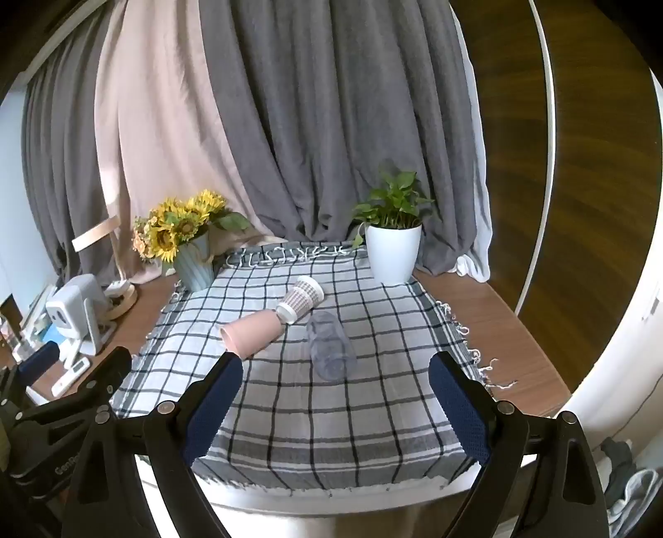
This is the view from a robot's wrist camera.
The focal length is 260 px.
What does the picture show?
Two black gripper arms with blue pads reach toward a table by curtains, where cups lie on a checked cloth near sunflowers and a green potted plant.
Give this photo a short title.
Cups on a Checked Tablecloth
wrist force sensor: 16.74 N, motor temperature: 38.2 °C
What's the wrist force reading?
16.74 N
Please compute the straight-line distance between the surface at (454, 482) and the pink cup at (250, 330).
~462 millimetres
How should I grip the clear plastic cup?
Gently, so it doesn't get crushed
